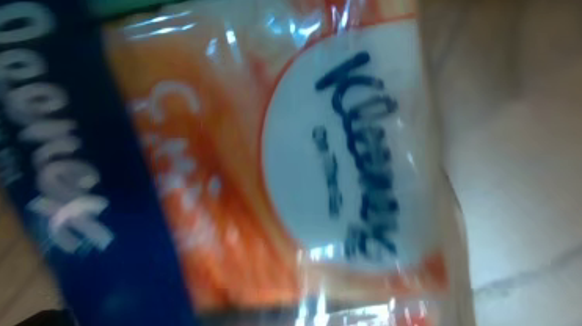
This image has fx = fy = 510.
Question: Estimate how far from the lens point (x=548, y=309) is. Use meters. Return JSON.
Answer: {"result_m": 0.147}

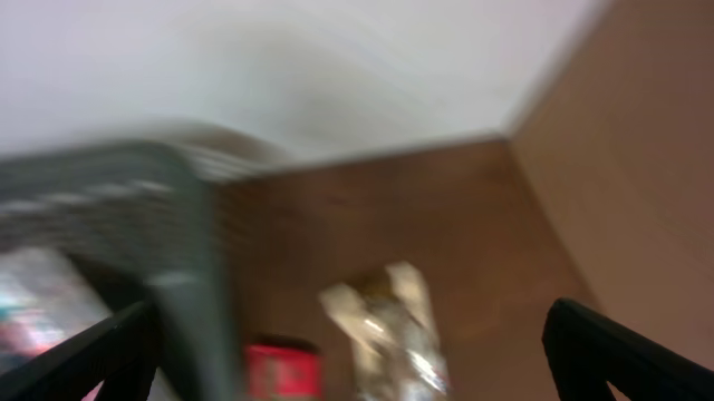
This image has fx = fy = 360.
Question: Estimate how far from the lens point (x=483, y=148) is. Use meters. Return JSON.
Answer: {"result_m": 0.724}

